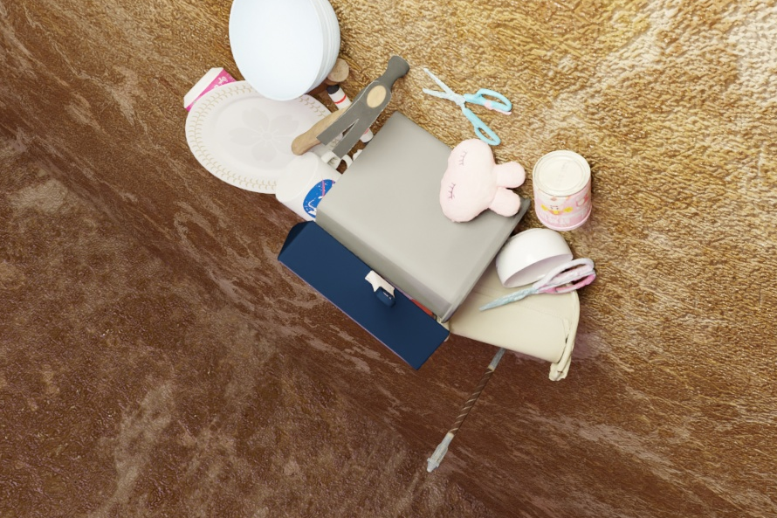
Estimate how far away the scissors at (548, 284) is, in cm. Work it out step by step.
Opposite edges: (479, 310), (593, 260)
True span parallel to the image plane ≈ 17.4 cm
Apparent span = sqrt((593 - 479)^2 + (310 - 260)^2) = 124 px
Focal length ≈ 800 px
Depth = focal length * true span / apparent span = 800 * 17.4 / 124 = 112.3 cm
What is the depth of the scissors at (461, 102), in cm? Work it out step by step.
Opposite edges: (423, 71), (512, 103)
True span parallel to the image plane ≈ 11.5 cm
Apparent span = sqrt((512 - 423)^2 + (103 - 71)^2) = 95 px
Depth = focal length * true span / apparent span = 800 * 11.5 / 95 = 96.8 cm
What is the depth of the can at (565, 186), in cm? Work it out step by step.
Opposite edges: (561, 150), (561, 231)
True span parallel to the image plane ≈ 9.6 cm
Apparent span = 231 - 150 = 81 px
Depth = focal length * true span / apparent span = 800 * 9.6 / 81 = 94.8 cm
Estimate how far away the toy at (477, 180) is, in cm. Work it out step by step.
Opposite edges: (441, 179), (525, 179)
True span parallel to the image plane ≈ 10.7 cm
Apparent span = 525 - 441 = 84 px
Depth = focal length * true span / apparent span = 800 * 10.7 / 84 = 101.9 cm
